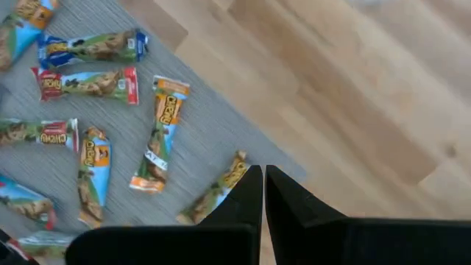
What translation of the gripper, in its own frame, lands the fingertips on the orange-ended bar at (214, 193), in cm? 3.9 to the left, 11.1 down, 14.6 forward
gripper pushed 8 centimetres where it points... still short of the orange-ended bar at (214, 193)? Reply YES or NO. YES.
